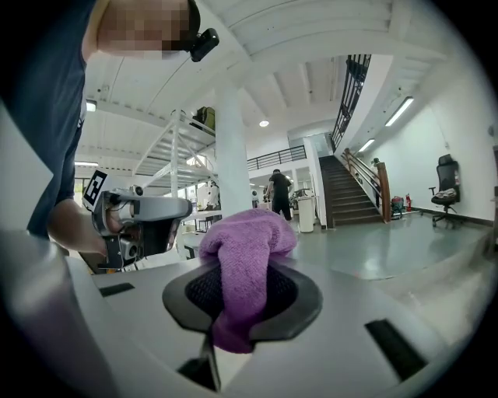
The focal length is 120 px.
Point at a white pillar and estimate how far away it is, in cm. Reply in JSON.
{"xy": [230, 137], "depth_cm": 107.0}
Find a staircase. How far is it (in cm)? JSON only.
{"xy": [348, 205], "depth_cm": 242.6}
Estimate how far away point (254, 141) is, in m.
7.404
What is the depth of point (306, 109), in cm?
549.9
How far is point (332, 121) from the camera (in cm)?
519.4
